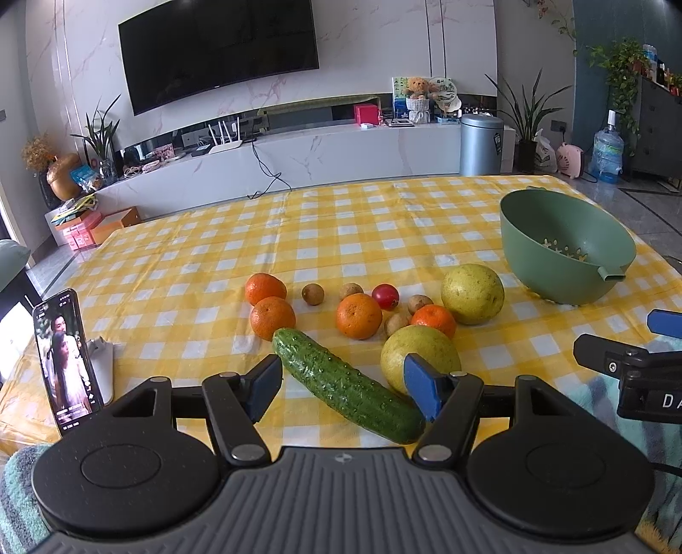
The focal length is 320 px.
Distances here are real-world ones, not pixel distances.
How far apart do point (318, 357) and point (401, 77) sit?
198.4cm

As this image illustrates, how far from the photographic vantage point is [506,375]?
0.861 feet

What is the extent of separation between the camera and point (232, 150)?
64.55 inches

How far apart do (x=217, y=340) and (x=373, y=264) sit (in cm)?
22.2

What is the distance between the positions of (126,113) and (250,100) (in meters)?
0.917

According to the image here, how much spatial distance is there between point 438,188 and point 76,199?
2.344 meters

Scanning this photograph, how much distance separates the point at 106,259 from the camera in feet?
1.768

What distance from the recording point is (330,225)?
1.711ft

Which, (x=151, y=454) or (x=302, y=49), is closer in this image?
(x=151, y=454)

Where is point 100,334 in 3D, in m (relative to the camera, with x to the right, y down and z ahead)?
(-0.350, 0.072, 0.358)

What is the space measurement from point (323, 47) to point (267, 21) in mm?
387

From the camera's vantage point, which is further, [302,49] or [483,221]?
[302,49]

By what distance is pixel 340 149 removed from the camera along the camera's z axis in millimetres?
1706

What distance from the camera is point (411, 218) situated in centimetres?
51.6

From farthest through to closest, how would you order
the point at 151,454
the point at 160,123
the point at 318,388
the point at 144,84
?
the point at 160,123, the point at 144,84, the point at 318,388, the point at 151,454

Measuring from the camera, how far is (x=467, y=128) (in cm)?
149.0

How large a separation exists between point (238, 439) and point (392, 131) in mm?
1865

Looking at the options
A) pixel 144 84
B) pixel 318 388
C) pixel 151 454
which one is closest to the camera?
pixel 151 454

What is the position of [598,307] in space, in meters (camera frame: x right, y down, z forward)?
(0.324, 0.029, 0.306)

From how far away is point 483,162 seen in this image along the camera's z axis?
60.76 inches

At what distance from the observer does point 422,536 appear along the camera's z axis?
38mm

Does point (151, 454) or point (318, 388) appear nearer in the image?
point (151, 454)

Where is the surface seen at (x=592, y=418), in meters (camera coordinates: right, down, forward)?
(0.067, 0.036, 0.060)
